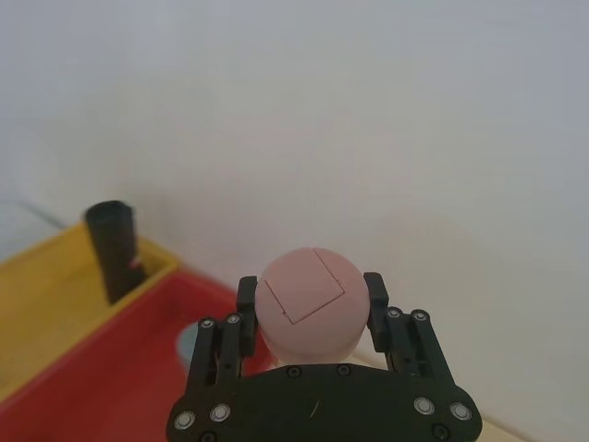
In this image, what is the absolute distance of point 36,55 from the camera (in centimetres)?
43.2

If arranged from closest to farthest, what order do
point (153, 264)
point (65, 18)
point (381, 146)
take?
point (381, 146)
point (65, 18)
point (153, 264)

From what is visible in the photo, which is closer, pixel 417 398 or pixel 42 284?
pixel 417 398

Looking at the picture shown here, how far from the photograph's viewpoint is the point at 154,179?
430mm

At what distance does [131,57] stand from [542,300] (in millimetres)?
418

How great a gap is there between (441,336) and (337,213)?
0.144 m

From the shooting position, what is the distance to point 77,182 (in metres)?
0.523

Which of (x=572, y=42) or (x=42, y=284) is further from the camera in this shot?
(x=42, y=284)

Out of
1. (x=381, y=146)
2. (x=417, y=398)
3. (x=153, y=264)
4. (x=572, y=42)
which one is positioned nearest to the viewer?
(x=417, y=398)

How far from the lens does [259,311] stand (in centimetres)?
15.8

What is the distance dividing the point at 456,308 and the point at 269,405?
243mm

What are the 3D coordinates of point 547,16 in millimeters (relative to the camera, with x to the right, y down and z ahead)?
(130, -105, 184)

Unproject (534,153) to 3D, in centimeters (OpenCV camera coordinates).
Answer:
(14.4, -4.1, 21.5)

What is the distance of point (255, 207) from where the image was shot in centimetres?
36.9

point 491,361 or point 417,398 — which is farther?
point 491,361

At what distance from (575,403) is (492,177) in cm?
19.7

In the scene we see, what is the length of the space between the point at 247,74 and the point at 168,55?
93mm

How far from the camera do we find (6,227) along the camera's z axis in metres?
0.592

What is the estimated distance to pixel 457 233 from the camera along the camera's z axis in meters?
0.268

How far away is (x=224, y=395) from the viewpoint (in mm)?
110

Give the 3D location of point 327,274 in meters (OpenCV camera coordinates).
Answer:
(0.015, 0.024, 0.164)

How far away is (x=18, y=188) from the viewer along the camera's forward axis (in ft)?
2.071

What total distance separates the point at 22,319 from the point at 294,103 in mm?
435
